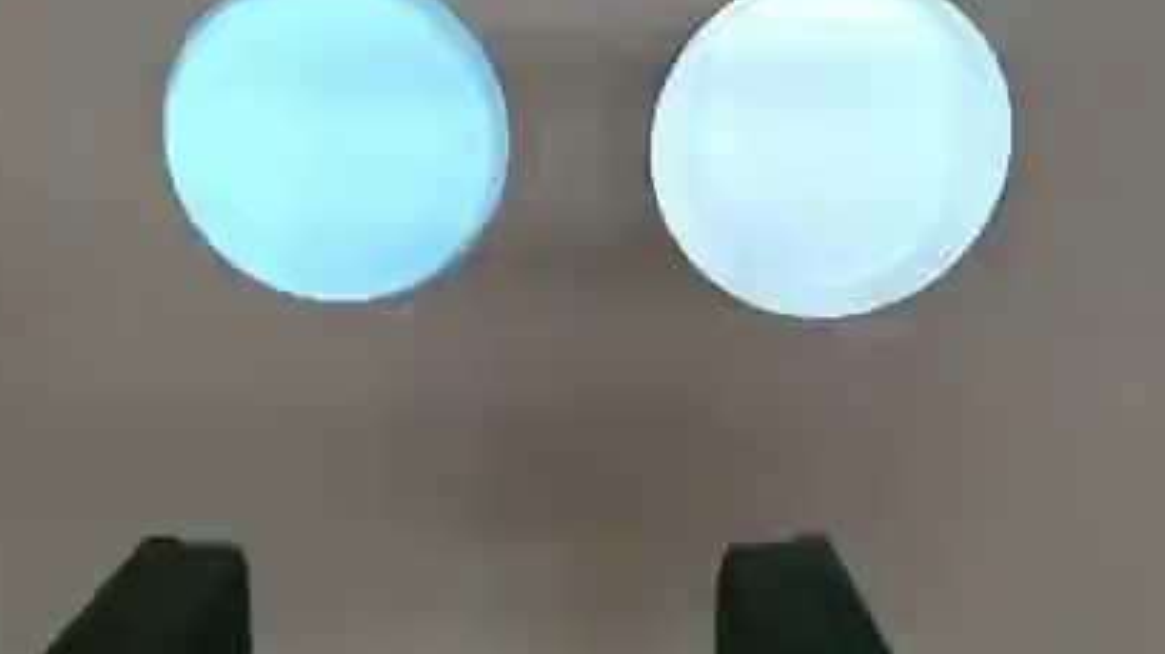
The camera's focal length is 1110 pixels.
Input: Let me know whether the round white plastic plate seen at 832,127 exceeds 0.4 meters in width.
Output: no
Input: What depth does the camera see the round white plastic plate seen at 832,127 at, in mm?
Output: Measured from the camera, the round white plastic plate seen at 832,127 is 576 millimeters away.
